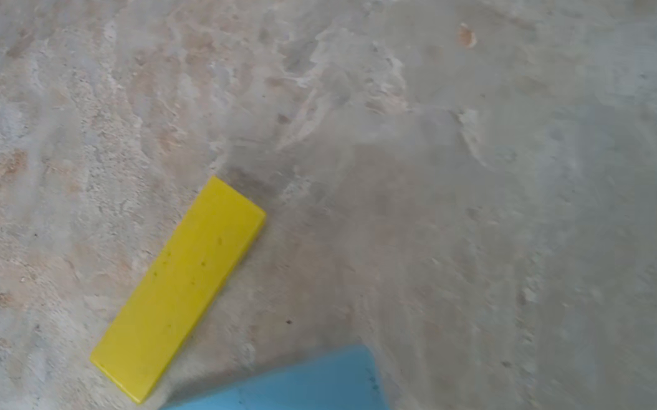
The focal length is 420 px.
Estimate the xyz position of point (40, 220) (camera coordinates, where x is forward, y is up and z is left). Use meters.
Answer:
(0.178, -0.008, 0.140)

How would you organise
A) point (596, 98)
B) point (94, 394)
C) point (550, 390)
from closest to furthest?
point (94, 394)
point (550, 390)
point (596, 98)

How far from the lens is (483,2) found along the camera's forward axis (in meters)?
0.219

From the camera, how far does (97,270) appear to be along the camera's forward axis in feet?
0.580

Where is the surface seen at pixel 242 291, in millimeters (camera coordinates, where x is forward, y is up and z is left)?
(183, -36, 39)

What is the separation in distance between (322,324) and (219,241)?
0.180 ft

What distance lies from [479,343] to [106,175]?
0.177 meters

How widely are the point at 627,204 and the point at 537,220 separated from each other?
3.4cm

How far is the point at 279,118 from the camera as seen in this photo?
199 mm

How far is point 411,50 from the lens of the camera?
21.1 centimetres

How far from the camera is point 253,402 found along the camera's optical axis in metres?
0.162

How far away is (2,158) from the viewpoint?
0.181 metres

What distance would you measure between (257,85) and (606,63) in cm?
15.0

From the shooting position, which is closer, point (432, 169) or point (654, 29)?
point (432, 169)

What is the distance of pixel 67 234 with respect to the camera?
0.585 feet

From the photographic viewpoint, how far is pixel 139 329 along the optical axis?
0.529 ft

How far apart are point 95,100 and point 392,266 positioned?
0.528 ft

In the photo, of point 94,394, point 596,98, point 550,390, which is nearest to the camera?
point 94,394

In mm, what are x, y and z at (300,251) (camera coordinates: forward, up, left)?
(189, -19, 14)

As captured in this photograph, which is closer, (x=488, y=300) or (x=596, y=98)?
(x=488, y=300)

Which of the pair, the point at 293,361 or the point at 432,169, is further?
the point at 432,169

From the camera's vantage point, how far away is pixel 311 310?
184 mm

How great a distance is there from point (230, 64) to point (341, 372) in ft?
0.457
